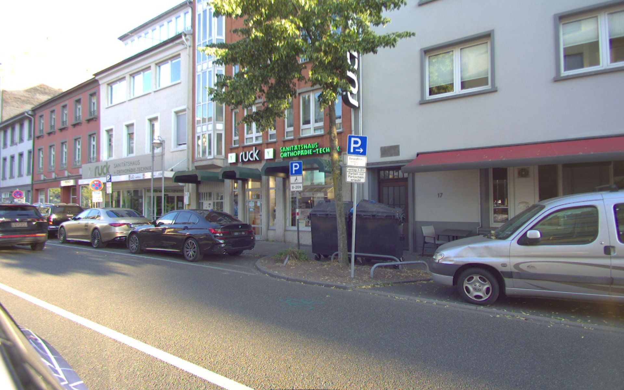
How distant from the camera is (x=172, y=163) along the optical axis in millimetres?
17018

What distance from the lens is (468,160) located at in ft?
25.3

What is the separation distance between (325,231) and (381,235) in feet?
5.11

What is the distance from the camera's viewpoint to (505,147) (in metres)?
8.61

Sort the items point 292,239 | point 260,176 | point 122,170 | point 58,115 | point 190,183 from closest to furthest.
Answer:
1. point 292,239
2. point 260,176
3. point 190,183
4. point 122,170
5. point 58,115

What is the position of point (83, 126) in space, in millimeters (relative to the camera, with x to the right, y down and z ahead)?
(-15865, -4657, 22945)

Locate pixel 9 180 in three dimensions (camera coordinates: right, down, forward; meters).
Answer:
(-28.69, -1.27, 31.29)

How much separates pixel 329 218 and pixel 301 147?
4.47 m

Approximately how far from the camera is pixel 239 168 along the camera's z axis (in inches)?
498

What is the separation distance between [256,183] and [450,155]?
31.8ft

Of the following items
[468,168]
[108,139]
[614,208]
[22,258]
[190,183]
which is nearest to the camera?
[614,208]

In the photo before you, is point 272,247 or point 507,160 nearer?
point 507,160

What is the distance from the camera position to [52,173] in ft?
84.3

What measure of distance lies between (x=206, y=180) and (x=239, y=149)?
193 cm

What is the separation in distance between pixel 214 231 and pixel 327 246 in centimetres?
303

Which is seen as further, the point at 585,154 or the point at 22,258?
the point at 22,258

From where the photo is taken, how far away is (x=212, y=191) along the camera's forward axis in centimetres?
1535

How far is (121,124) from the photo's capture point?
20093mm

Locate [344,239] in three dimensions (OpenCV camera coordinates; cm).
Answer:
(88, 104, 755)

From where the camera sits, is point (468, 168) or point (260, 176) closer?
point (468, 168)

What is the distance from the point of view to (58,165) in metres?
25.1

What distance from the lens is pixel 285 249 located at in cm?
1136

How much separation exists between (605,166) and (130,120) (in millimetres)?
21522
